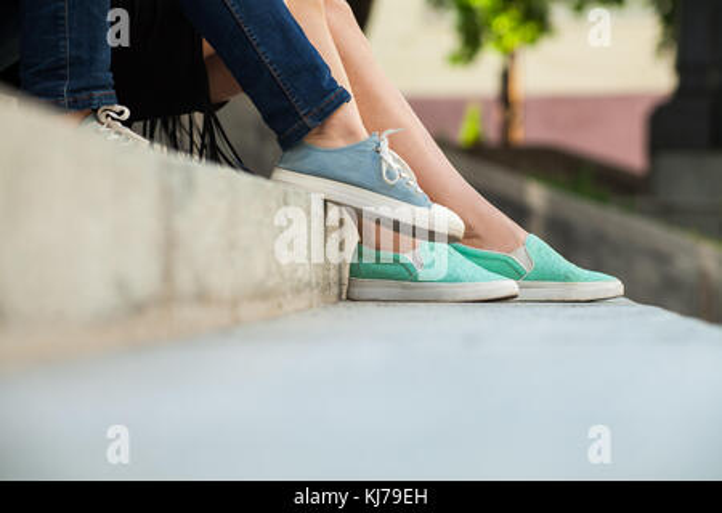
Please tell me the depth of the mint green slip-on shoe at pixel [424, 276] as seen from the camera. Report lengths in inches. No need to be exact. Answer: 59 in from the camera.
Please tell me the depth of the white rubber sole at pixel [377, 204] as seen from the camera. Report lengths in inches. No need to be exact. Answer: 58 in from the camera.
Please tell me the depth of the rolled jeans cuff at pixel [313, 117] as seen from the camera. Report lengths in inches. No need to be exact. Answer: 56 in from the camera.
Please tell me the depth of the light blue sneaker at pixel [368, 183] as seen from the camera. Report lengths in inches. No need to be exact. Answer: 58 in from the camera.
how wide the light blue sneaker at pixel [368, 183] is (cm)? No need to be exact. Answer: Close to 11 cm.
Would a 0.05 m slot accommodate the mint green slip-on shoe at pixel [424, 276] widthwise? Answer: No.
